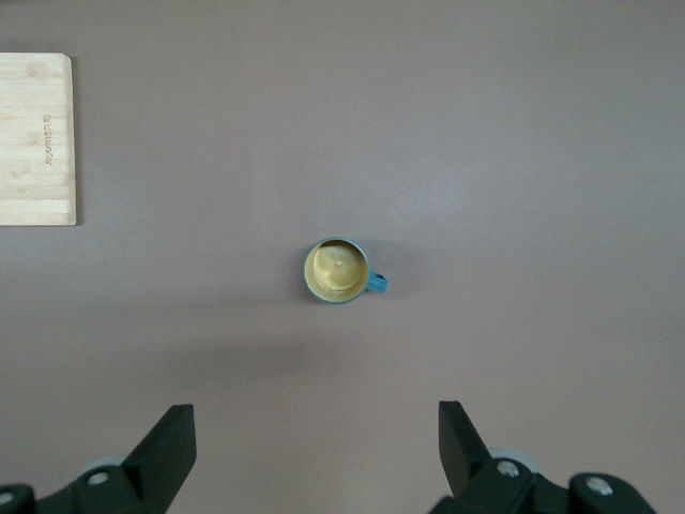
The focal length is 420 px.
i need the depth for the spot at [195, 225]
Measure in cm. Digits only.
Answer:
60.2
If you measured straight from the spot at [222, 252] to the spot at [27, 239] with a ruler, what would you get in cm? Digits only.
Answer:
29.0
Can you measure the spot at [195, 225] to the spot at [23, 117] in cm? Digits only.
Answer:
28.1
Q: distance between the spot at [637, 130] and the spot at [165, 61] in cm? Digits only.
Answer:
68.3
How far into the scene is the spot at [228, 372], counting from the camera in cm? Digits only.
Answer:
61.3
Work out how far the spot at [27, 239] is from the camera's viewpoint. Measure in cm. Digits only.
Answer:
60.4
